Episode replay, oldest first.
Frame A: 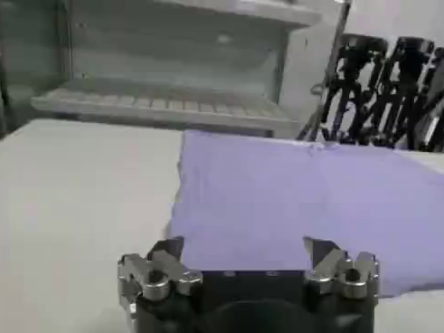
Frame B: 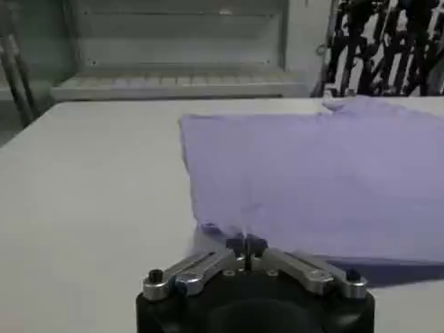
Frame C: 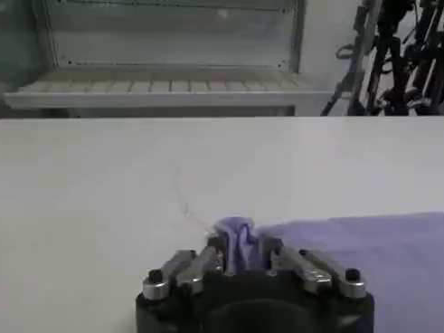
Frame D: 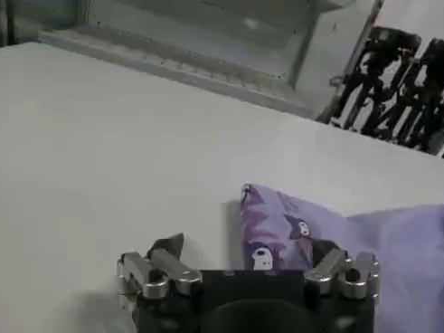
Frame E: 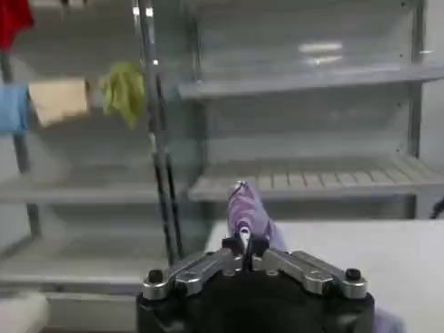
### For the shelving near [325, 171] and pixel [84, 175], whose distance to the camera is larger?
pixel [84, 175]

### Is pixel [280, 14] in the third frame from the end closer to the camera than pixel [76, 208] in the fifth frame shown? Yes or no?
yes

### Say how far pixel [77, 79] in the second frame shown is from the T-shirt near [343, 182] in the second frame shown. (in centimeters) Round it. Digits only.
110

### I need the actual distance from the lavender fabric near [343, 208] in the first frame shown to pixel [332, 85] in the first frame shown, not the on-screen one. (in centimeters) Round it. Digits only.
96

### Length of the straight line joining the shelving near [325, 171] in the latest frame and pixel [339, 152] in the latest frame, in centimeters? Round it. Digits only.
22

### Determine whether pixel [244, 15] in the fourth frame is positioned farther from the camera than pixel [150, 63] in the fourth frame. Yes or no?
yes

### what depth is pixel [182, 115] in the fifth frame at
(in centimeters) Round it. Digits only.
111

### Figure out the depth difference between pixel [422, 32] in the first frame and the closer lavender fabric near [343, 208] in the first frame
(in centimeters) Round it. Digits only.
120

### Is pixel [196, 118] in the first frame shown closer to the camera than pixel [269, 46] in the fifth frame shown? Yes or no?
yes

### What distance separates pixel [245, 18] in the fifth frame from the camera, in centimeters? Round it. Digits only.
126

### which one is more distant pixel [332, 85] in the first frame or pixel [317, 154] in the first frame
pixel [332, 85] in the first frame

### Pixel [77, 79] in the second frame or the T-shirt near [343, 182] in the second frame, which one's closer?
T-shirt near [343, 182] in the second frame

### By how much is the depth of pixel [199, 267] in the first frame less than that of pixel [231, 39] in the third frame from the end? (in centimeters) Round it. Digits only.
83

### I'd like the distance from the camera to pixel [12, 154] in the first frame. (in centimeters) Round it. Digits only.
47

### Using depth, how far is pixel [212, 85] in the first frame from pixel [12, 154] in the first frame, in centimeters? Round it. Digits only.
101

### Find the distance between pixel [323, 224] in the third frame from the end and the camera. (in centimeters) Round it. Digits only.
25

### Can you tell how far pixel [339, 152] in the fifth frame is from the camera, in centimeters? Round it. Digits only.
132

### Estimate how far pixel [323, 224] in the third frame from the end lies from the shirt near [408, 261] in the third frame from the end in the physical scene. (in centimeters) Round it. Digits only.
7

